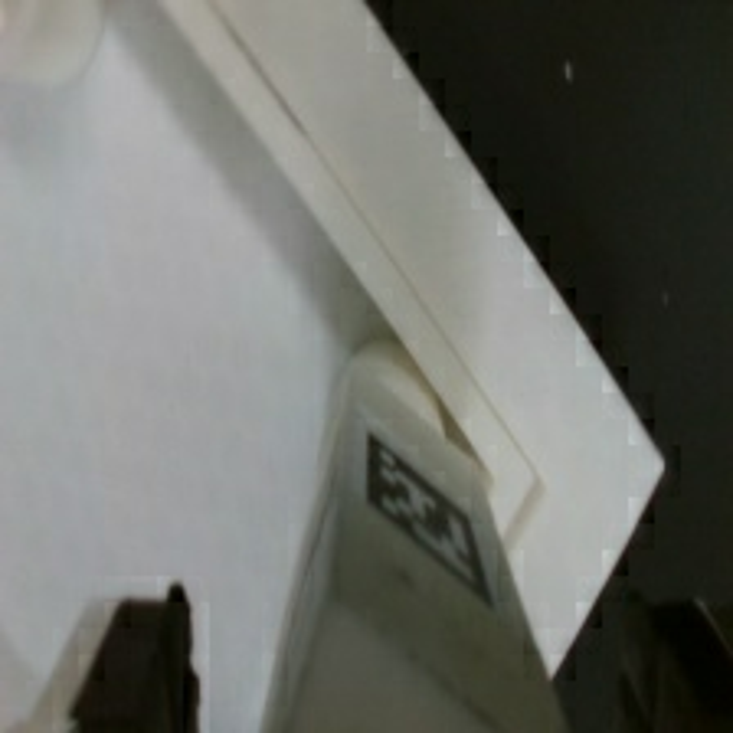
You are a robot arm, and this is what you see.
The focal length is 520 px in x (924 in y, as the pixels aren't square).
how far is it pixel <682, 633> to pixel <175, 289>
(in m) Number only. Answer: 0.13
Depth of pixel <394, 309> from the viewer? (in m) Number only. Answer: 0.12
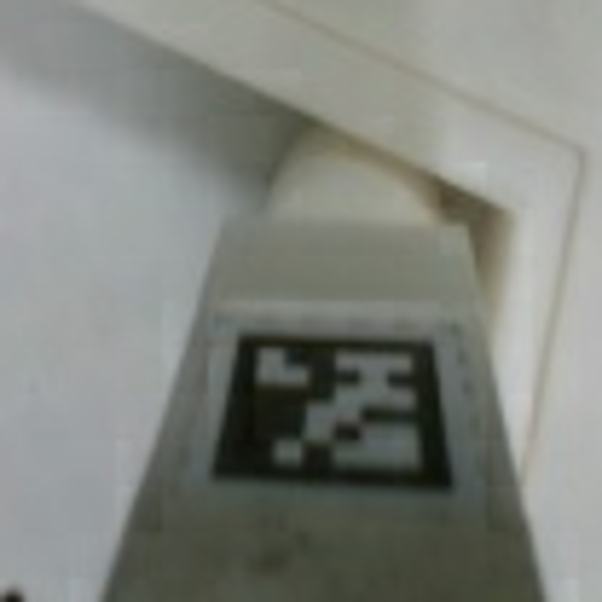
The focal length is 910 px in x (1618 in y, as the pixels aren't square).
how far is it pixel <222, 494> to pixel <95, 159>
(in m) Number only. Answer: 0.10
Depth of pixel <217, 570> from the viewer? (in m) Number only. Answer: 0.06
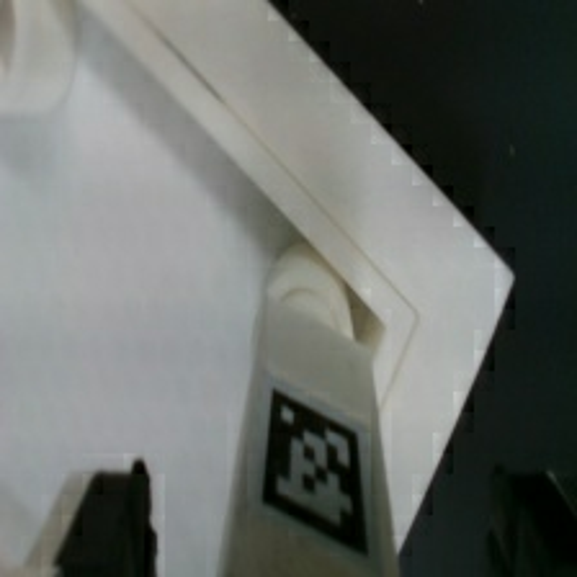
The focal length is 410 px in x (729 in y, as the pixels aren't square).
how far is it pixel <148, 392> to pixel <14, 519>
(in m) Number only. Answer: 0.07
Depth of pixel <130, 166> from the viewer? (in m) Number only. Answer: 0.15
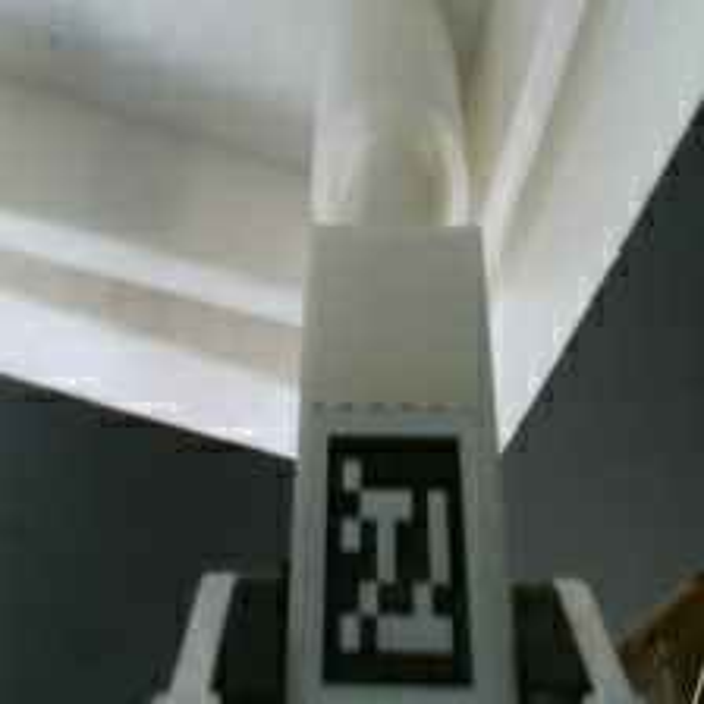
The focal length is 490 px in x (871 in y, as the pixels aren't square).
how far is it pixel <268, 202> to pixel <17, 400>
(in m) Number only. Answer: 0.12
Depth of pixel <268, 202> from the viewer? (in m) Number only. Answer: 0.13
